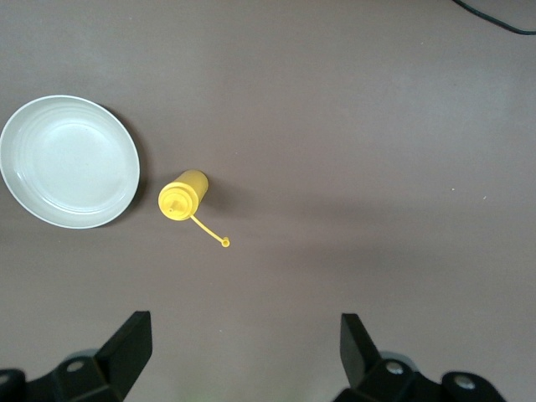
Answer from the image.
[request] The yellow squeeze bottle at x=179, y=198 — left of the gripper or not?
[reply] Yes.
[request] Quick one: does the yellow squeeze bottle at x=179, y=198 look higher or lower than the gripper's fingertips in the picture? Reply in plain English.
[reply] The yellow squeeze bottle at x=179, y=198 is higher in the picture.
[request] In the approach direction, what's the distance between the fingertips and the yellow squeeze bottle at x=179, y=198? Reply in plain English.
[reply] The gripper's remaining advance to be level with the yellow squeeze bottle at x=179, y=198 is 220 mm.
